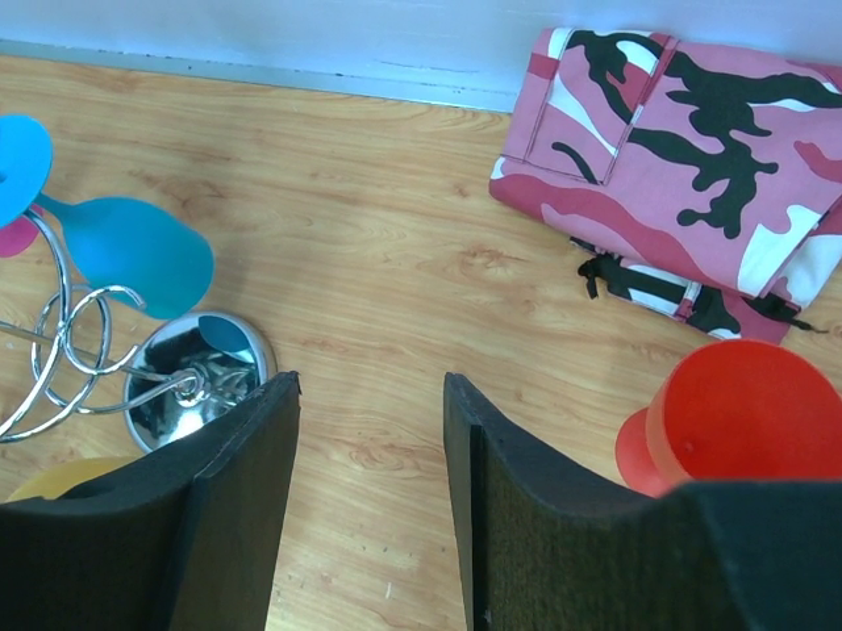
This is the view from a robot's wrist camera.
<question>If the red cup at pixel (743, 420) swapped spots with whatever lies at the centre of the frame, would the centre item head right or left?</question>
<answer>Right</answer>
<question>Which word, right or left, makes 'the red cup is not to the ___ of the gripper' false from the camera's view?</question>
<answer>Right</answer>
